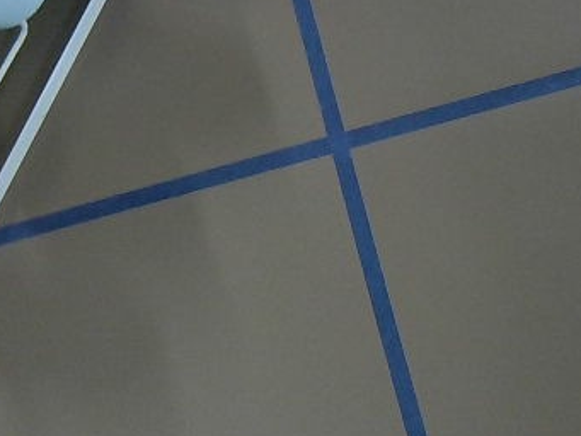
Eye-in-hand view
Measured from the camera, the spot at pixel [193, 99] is 0.44m away.
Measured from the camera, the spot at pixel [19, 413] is 0.44m away.
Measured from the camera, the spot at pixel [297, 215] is 0.43m away.
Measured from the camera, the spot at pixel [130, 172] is 0.44m away.
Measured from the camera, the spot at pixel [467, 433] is 0.41m away.
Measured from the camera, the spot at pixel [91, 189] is 0.44m away.
